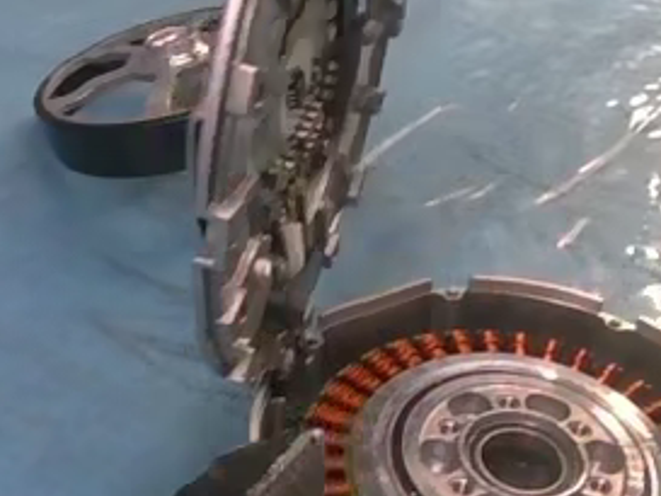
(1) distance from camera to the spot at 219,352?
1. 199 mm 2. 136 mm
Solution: 2.
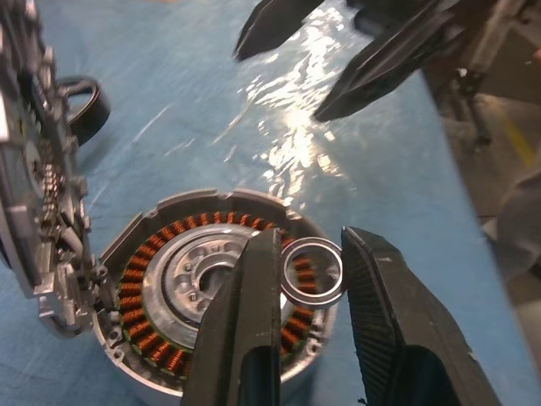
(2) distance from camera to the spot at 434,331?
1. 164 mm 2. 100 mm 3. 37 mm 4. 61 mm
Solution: 4.
